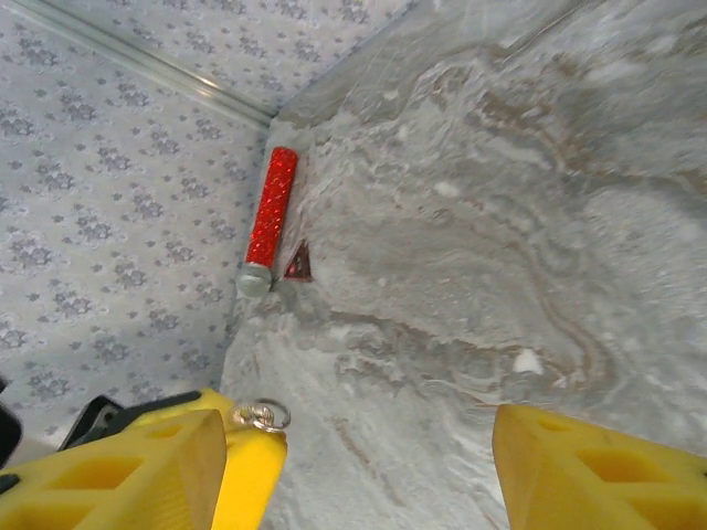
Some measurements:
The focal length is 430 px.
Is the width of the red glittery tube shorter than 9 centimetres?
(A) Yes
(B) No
A
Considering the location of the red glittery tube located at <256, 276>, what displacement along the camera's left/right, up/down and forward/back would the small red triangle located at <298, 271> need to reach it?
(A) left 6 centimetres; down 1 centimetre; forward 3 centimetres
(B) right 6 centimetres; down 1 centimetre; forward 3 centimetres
A
